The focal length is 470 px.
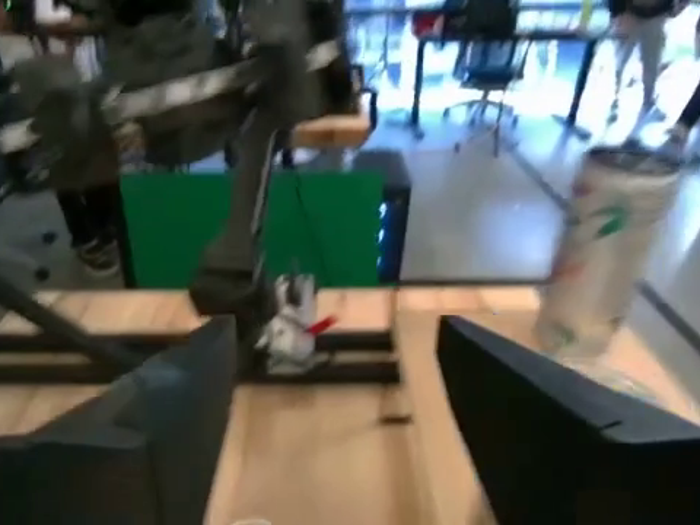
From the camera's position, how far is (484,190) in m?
3.10

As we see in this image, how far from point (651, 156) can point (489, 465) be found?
0.31 meters

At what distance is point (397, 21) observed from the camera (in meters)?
3.69

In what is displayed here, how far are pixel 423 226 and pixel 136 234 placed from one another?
5.353 feet

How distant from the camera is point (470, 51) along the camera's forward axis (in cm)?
370.0

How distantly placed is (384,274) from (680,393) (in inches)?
68.25

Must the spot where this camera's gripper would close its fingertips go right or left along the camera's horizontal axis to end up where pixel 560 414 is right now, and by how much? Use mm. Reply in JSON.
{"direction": "right", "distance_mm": 29}

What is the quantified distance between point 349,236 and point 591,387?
4.873ft

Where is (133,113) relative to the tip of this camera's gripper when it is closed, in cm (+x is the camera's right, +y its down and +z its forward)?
(-10.7, -9.1, 11.4)

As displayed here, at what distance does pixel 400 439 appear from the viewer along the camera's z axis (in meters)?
0.49

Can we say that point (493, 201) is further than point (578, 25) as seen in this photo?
No

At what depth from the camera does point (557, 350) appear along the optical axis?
1.258ft

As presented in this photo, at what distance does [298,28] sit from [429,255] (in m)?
2.20

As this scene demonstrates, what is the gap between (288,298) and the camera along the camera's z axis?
2.125ft

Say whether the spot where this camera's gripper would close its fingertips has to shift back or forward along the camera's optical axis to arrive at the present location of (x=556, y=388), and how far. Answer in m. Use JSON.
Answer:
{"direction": "back", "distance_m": 0.036}

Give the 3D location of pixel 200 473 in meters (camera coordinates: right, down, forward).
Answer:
(-0.025, 0.035, 0.078)

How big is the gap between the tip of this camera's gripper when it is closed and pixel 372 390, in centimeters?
45.4

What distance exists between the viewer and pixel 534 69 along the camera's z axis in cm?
402.4

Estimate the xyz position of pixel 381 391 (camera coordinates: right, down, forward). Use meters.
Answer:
(0.034, 0.145, 0.543)

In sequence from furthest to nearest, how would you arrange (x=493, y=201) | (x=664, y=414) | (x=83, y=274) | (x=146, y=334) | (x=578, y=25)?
(x=578, y=25), (x=493, y=201), (x=83, y=274), (x=146, y=334), (x=664, y=414)

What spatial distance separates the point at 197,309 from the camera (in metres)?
0.49

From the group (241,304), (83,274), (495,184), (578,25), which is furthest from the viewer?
(578,25)

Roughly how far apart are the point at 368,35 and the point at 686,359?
10.042 ft

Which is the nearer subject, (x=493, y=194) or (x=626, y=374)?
(x=626, y=374)

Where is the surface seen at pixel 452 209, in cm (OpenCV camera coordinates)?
(59.7, -31.6, 287.0)

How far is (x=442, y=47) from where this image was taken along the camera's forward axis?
3694 millimetres

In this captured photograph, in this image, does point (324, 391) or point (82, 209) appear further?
point (82, 209)
